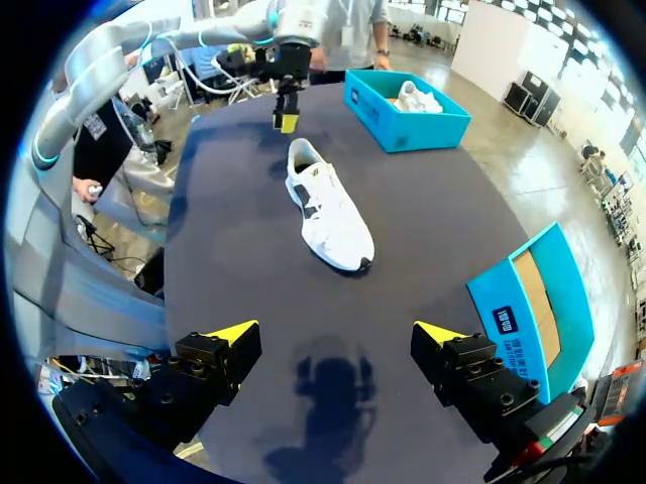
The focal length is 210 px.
how far between the shoe at pixel (335, 231) and the shoebox at pixel (398, 131)
Measure in m. Round it.
0.35
would the shoe at pixel (335, 231) be more than 0.17 m across
Answer yes or no.
no
Distance of the shoebox at pixel (398, 131) from the lens (m)? Round it.
0.49
